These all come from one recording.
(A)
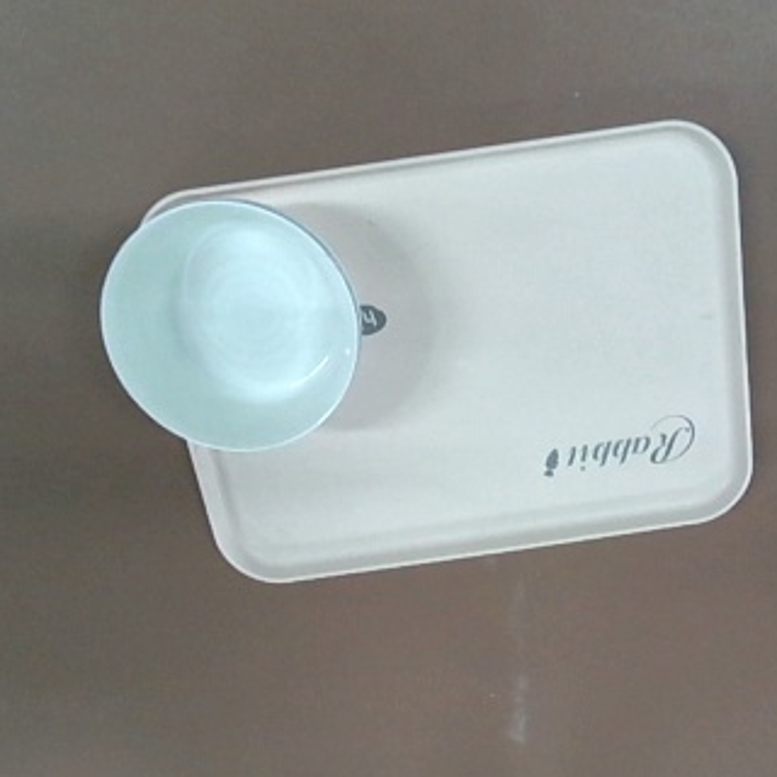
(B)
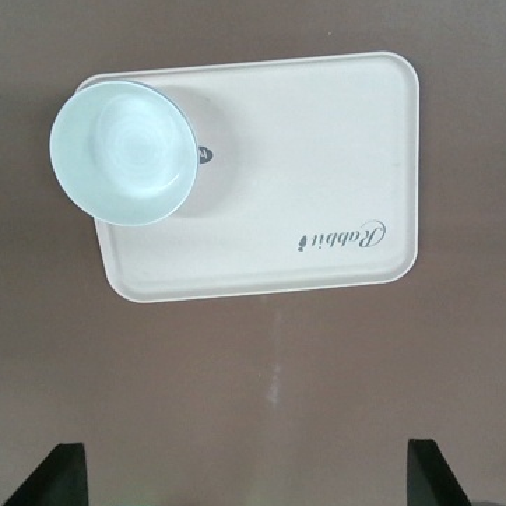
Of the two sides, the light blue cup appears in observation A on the left.
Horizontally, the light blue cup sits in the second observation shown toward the left.
